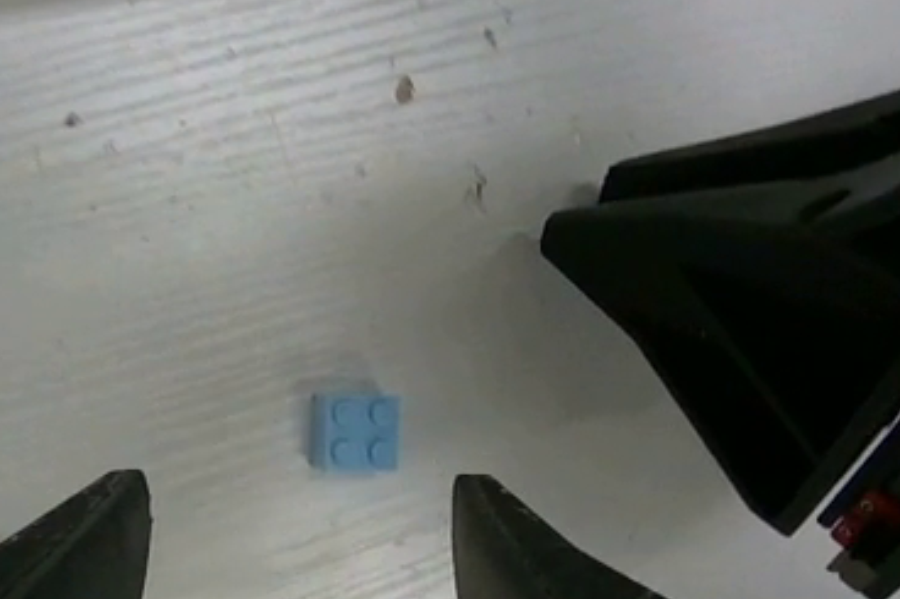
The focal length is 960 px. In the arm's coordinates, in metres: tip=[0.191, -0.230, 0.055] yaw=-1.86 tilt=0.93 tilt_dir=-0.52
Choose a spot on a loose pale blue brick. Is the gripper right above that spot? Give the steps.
Loose pale blue brick: pixel (355, 431)
Where the gripper would land: (247, 470)
Error right in the image ≈ 0.021 m
Error up in the image ≈ 0.008 m
Image right, in the arm's axes = (cos(yaw), sin(yaw)) = (cos(-1.86), sin(-1.86)) = (-0.285, -0.958)
Image up, in the arm's axes = (-sin(yaw), cos(yaw)) = (0.958, -0.285)
Move = error right * image right + error up * image up = 0.021 * (-0.285, -0.958) + 0.008 * (0.958, -0.285) = (0.002, -0.022) m
Target = tip + move = (0.191, -0.230) + (0.002, -0.022) = (0.193, -0.252) m
Distance to move = sqrt(0.002^2 + (-0.022)^2) = 0.022 m
Lined up (within 0.02 m)? 0.022 >= 0.02, so no
